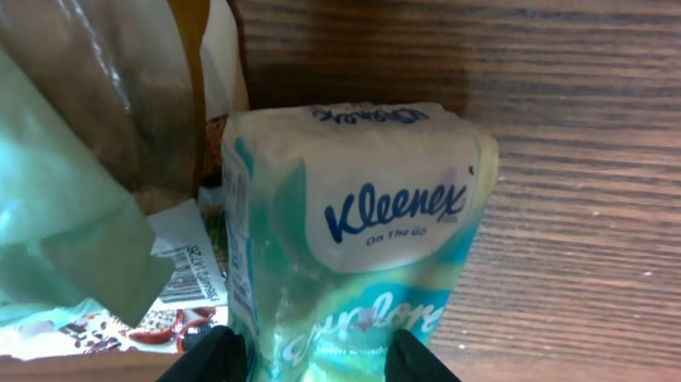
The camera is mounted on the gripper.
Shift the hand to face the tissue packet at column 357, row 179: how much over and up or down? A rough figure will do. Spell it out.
right one centimetre / up five centimetres
